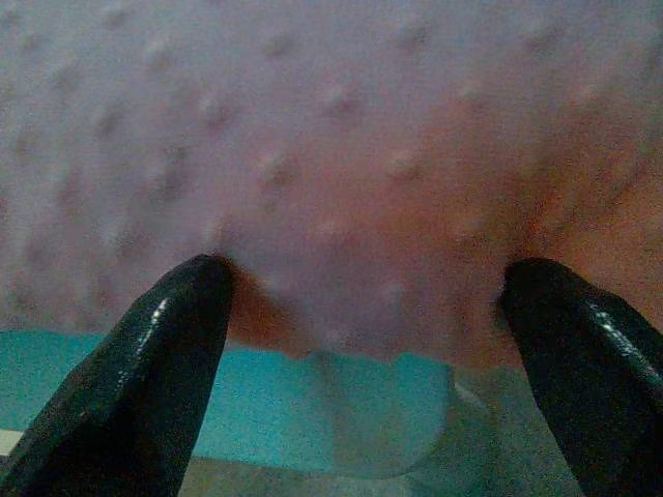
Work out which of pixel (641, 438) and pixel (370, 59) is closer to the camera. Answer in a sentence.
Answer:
Of pixel (641, 438) and pixel (370, 59), the shallower in depth is pixel (641, 438).
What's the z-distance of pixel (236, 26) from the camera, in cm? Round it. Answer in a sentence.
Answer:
Along the camera's viewing axis, pixel (236, 26) is 9 cm out.
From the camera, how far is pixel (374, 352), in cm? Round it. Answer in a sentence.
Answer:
Seen from the camera, pixel (374, 352) lies at a depth of 10 cm.
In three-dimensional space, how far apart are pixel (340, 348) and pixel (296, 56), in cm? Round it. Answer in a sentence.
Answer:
Pixel (340, 348) and pixel (296, 56) are 7 cm apart.
